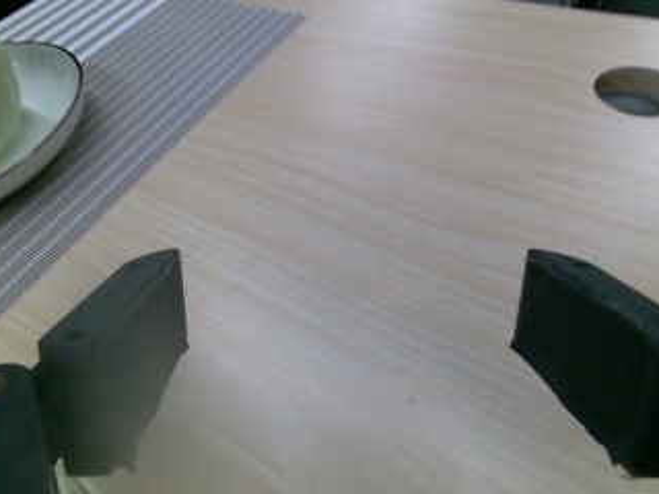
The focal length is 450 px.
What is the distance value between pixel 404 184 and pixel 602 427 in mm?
189

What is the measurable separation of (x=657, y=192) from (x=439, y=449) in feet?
0.57

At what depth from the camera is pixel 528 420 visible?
17.4 cm

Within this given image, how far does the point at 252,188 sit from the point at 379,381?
0.437ft

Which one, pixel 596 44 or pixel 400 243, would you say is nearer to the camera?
pixel 400 243

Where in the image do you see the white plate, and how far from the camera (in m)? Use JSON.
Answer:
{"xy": [48, 99], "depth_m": 0.316}

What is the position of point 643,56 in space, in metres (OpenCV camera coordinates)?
(0.203, -0.123, 0.294)

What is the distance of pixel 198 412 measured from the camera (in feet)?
0.61

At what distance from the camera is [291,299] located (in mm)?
214

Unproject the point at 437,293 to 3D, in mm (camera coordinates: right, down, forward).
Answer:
(50, 21, 209)

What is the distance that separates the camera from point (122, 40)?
38.1cm

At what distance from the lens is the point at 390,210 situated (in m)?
0.24

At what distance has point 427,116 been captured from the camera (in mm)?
281

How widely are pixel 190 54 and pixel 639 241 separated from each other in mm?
330

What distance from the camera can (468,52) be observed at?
1.038 ft

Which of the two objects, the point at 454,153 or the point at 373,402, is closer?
the point at 373,402

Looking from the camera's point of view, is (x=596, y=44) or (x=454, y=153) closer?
(x=454, y=153)

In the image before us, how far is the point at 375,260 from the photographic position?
222 mm
